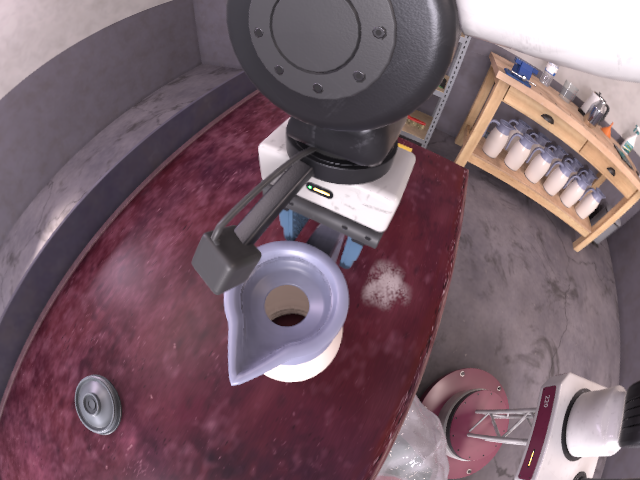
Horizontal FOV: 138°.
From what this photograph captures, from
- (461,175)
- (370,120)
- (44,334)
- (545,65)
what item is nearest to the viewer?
(370,120)

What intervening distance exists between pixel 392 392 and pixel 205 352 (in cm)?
34.6

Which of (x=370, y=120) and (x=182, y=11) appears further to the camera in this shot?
(x=182, y=11)

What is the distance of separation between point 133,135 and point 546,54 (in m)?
2.57

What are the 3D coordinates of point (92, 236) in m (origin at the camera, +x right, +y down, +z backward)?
(-0.584, -0.009, -0.507)

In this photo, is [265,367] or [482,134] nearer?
[265,367]

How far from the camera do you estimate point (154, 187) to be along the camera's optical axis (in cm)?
61.1

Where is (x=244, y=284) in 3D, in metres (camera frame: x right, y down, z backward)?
(-0.067, 0.040, -0.228)

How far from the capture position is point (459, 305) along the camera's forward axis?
1.25 meters

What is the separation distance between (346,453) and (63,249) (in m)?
0.75

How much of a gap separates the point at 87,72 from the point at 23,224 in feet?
4.71

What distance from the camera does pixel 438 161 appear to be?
752mm

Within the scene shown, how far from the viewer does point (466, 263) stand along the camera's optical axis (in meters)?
1.39

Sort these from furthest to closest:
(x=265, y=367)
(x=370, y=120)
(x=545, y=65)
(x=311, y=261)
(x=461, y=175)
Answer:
(x=545, y=65) → (x=461, y=175) → (x=311, y=261) → (x=265, y=367) → (x=370, y=120)

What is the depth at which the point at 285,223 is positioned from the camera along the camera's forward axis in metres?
0.23

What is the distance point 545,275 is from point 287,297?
190.7 centimetres

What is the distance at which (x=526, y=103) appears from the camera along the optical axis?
109.2 centimetres

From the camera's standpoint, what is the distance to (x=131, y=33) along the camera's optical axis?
1522mm

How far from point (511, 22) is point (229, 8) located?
9.8cm

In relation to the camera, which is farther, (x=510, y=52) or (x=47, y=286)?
(x=510, y=52)

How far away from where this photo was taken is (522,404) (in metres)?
0.95

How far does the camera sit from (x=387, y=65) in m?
0.07

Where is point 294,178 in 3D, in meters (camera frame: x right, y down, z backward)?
(-0.013, -0.032, -0.135)
